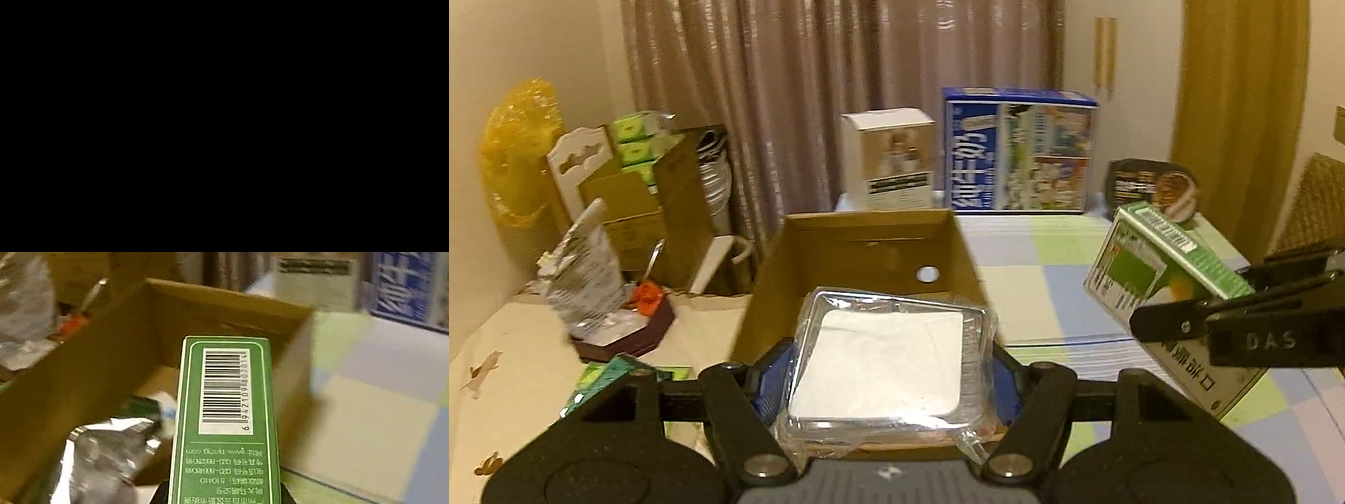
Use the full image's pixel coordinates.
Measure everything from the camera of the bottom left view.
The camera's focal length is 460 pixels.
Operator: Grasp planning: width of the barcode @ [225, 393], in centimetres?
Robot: 1.4 cm.
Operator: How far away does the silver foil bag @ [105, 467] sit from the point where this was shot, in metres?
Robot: 0.408 m.
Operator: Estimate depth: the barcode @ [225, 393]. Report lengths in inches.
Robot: 5.2 in.
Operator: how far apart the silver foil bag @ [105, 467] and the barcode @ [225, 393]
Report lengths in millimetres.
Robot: 306 mm.
